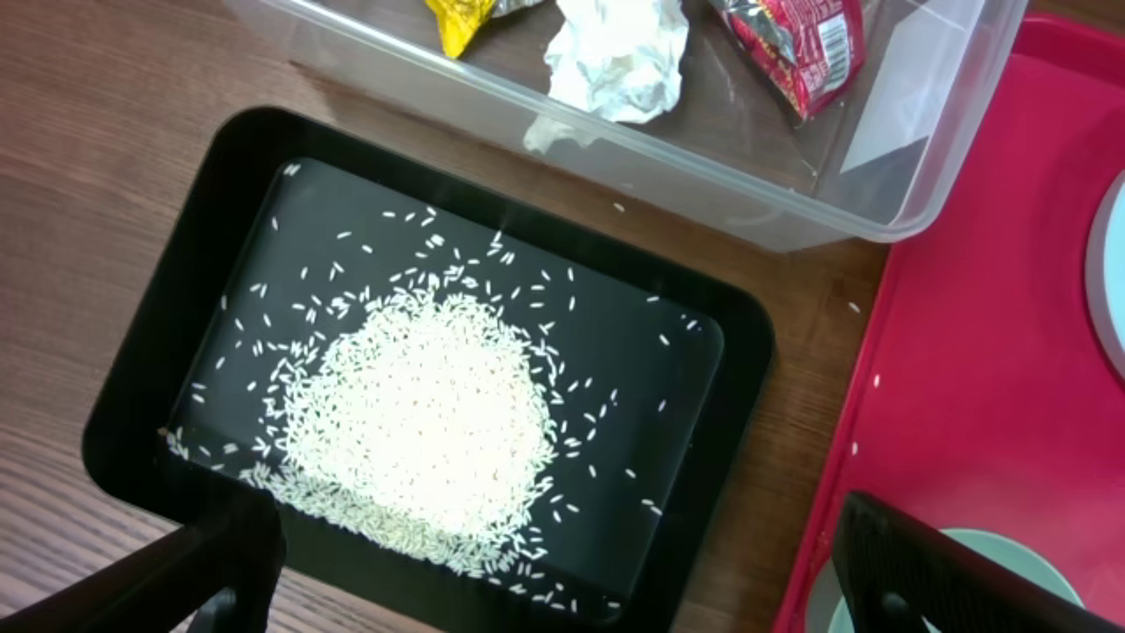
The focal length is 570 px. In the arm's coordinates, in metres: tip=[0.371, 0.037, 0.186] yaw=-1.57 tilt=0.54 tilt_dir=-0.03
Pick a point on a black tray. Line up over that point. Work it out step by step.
Black tray: pixel (623, 552)
Where the gripper would land: (554, 418)
Error right in the picture ~ 0.034 m
Error up in the picture ~ -0.067 m
Picture right, in the arm's axes = (cos(yaw), sin(yaw)) = (cos(-1.57), sin(-1.57)) = (0.001, -1.000)
Picture up, in the arm's axes = (-sin(yaw), cos(yaw)) = (1.000, 0.001)
Move = error right * picture right + error up * picture up = 0.034 * (0.001, -1.000) + (-0.067) * (1.000, 0.001) = (-0.067, -0.034) m
New position = tip + move = (0.371, 0.037) + (-0.067, -0.034) = (0.304, 0.003) m
Length of the move = sqrt((-0.067)**2 + (-0.034)**2) = 0.075 m
Lined up before the move (within 0.02 m)? 0.075 >= 0.02, so no
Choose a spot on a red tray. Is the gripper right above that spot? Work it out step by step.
Red tray: pixel (981, 429)
Where the gripper would land: (554, 418)
Error right in the picture ~ 0.220 m
Error up in the picture ~ -0.006 m
Picture right, in the arm's axes = (cos(yaw), sin(yaw)) = (cos(-1.57), sin(-1.57)) = (0.001, -1.000)
Picture up, in the arm's axes = (-sin(yaw), cos(yaw)) = (1.000, 0.001)
Move = error right * picture right + error up * picture up = 0.220 * (0.001, -1.000) + (-0.006) * (1.000, 0.001) = (-0.006, -0.220) m
New position = tip + move = (0.371, 0.037) + (-0.006, -0.220) = (0.365, -0.183) m
Length of the move = sqrt((-0.006)**2 + (-0.220)**2) = 0.220 m
Lined up (within 0.02 m)? 0.220 >= 0.02, so no
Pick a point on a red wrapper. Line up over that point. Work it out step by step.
Red wrapper: pixel (798, 36)
Where the gripper would land: (554, 418)
Error right in the picture ~ 0.107 m
Error up in the picture ~ 0.172 m
Picture right, in the arm's axes = (cos(yaw), sin(yaw)) = (cos(-1.57), sin(-1.57)) = (0.001, -1.000)
Picture up, in the arm's axes = (-sin(yaw), cos(yaw)) = (1.000, 0.001)
Move = error right * picture right + error up * picture up = 0.107 * (0.001, -1.000) + 0.172 * (1.000, 0.001) = (0.172, -0.107) m
New position = tip + move = (0.371, 0.037) + (0.172, -0.107) = (0.543, -0.070) m
Length of the move = sqrt(0.172**2 + (-0.107)**2) = 0.203 m
Lined up before the move (within 0.02 m)? 0.203 >= 0.02, so no
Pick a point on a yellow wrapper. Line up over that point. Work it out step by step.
Yellow wrapper: pixel (454, 25)
Where the gripper would land: (554, 418)
Error right in the picture ~ -0.052 m
Error up in the picture ~ 0.195 m
Picture right, in the arm's axes = (cos(yaw), sin(yaw)) = (cos(-1.57), sin(-1.57)) = (0.001, -1.000)
Picture up, in the arm's axes = (-sin(yaw), cos(yaw)) = (1.000, 0.001)
Move = error right * picture right + error up * picture up = -0.052 * (0.001, -1.000) + 0.195 * (1.000, 0.001) = (0.195, 0.052) m
New position = tip + move = (0.371, 0.037) + (0.195, 0.052) = (0.566, 0.089) m
Length of the move = sqrt(0.195**2 + 0.052**2) = 0.202 m
Lined up before the move (within 0.02 m)? 0.202 >= 0.02, so no
